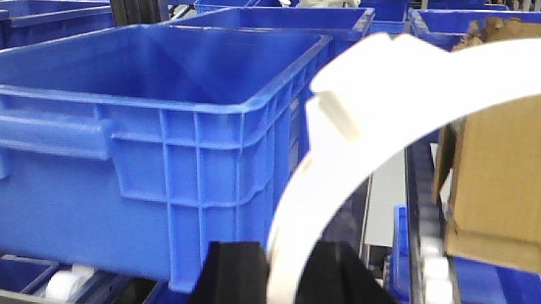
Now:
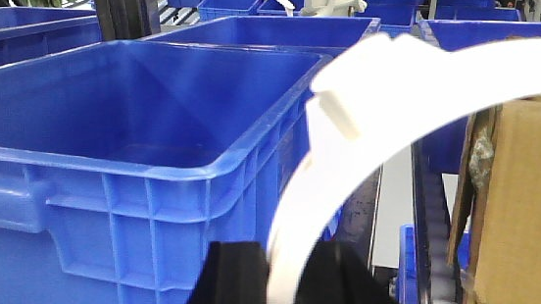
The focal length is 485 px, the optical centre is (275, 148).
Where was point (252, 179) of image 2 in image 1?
[272, 124]
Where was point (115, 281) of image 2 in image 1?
[165, 201]
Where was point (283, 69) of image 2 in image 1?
[288, 49]
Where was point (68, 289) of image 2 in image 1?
[124, 211]
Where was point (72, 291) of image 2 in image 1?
[127, 213]
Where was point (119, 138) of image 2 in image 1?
hidden
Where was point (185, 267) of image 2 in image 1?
[222, 187]
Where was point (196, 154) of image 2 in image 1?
hidden
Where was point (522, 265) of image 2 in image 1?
[492, 194]
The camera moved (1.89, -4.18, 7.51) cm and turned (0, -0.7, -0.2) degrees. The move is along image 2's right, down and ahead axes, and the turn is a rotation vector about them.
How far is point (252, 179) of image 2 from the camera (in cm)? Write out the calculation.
Same point in image 1: (272, 124)
Lens distortion: small
Without the rotation = (272, 124) rotated by (0, 0.7, 0.2) degrees = (278, 124)
Shift in y = 124 - 179 = -55 px
Pixels from centre = 124 - 148 = -24 px
Depth = (focal length * move down - pixels from centre * move ahead) / shift = (485 * (-4.18) - (-24) * 7.51) / (-55) = (-2027.3 - (-180.24)) / (-55) = -1847.06 / (-55) = 33.6 cm
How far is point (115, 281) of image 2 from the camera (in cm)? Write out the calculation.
Same point in image 1: (165, 201)
Lens distortion: small
Without the rotation = (165, 201) rotated by (0, 0.7, 0.2) degrees = (171, 200)
Shift in y = 200 - 281 = -81 px
Pixels from centre = 200 - 148 = 52 px
Depth = (focal length * move down - pixels from centre * move ahead) / shift = (485 * (-4.18) - 52 * 7.51) / (-81) = (-2027.3 - 390.52) / (-81) = -2417.82 / (-81) = 29.8 cm
